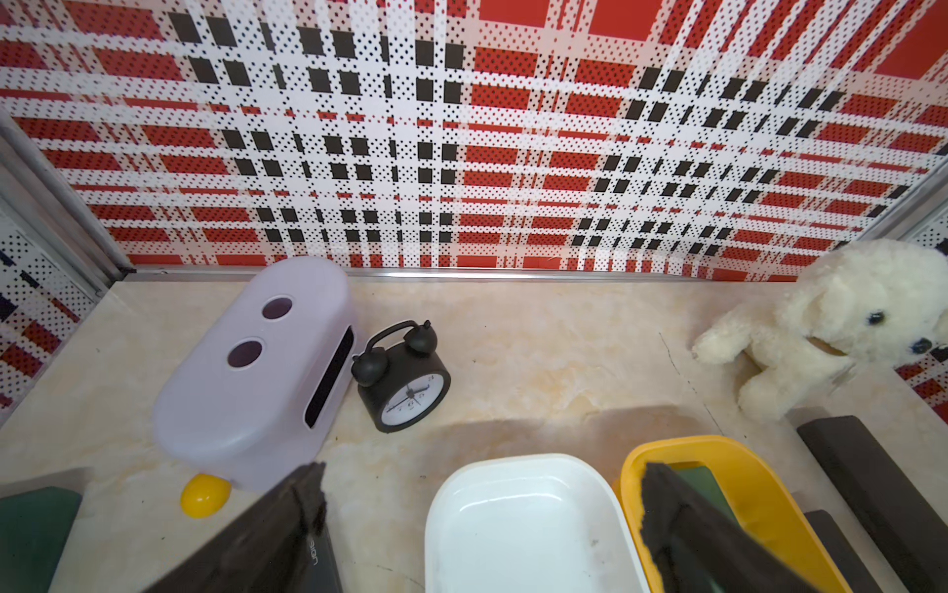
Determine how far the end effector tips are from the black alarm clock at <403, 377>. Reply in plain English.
The black alarm clock at <403, 377> lies roughly 23.0 centimetres from the fingertips.
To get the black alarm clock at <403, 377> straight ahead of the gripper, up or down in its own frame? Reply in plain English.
For pointing at the black alarm clock at <403, 377>, the required vertical shift in the end effector's frame is down.
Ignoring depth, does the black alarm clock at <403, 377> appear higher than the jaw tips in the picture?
Yes.
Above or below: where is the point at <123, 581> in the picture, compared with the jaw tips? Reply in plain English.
The point at <123, 581> appears below the jaw tips in the picture.
